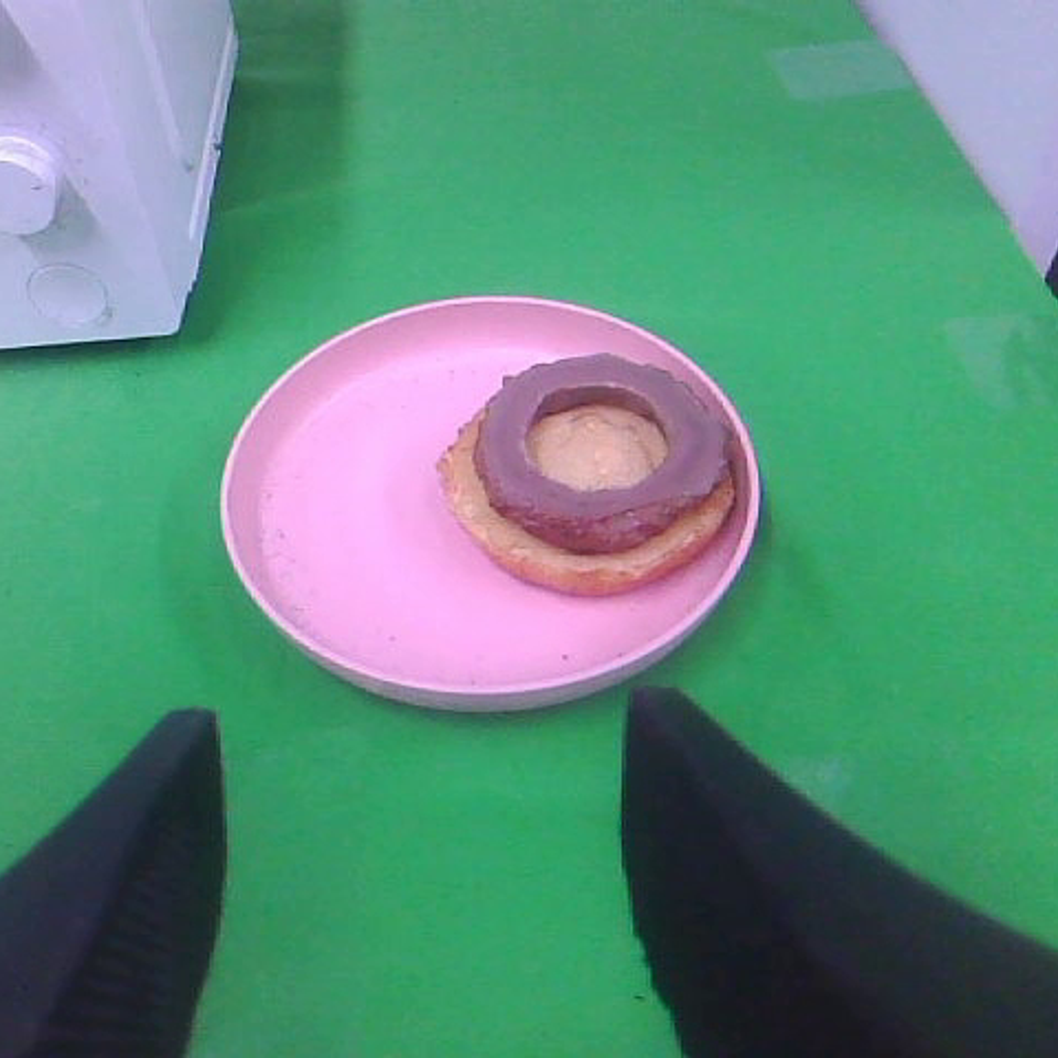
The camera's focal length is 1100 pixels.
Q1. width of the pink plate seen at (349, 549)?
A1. around 21.1 cm

